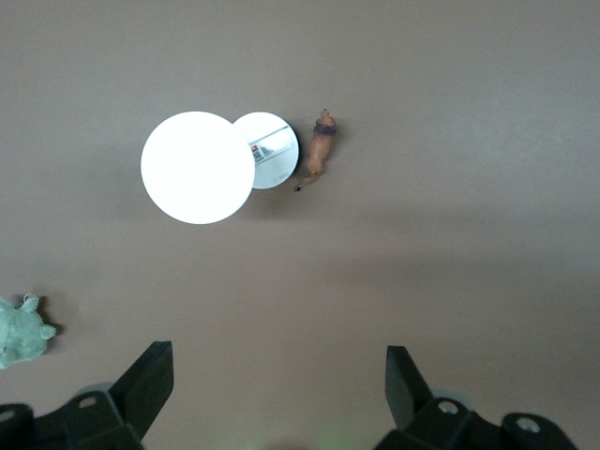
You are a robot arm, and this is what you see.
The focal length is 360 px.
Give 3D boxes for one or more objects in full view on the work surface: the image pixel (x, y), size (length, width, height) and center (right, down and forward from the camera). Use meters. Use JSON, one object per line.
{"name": "brown animal figurine", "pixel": [324, 130], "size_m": [0.122, 0.031, 0.074], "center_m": [0.026, -0.108, 0.562]}

